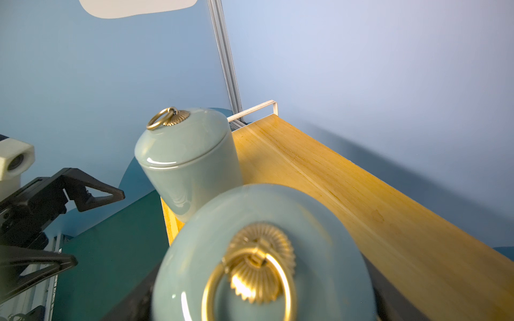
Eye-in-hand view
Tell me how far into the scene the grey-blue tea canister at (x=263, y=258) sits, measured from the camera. Maybe 2.2 in.
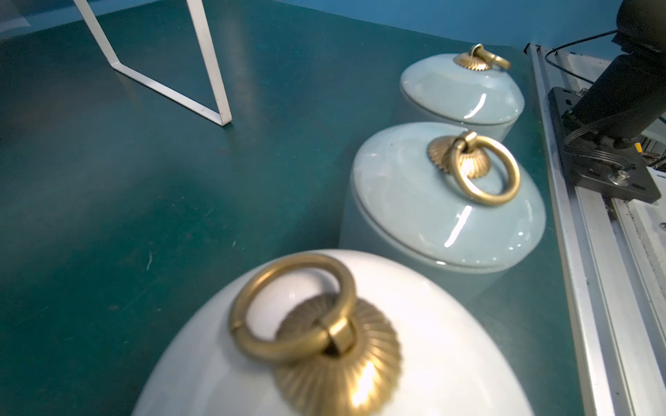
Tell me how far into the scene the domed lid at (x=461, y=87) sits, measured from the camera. Maybe 5.1 in.
